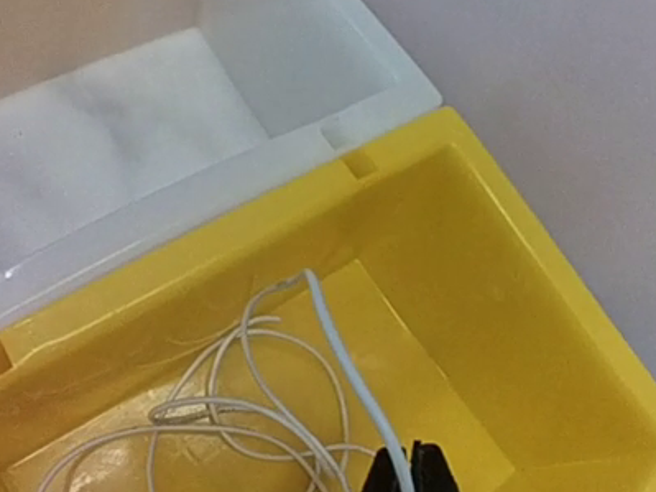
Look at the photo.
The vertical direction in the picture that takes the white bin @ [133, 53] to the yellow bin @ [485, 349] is down.
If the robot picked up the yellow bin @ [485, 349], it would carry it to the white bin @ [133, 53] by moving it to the left in the frame.
